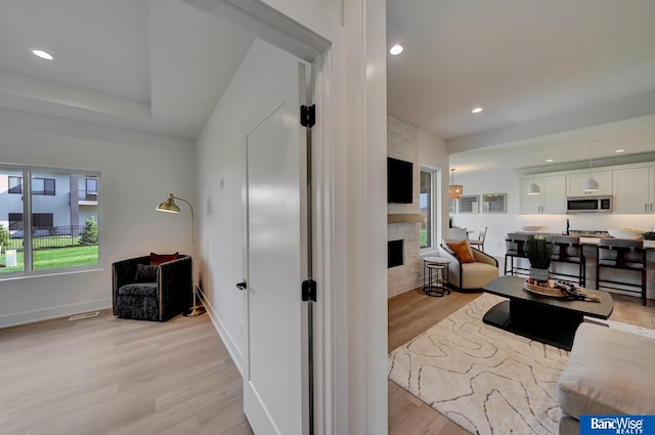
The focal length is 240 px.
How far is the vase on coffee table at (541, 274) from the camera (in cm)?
268.6
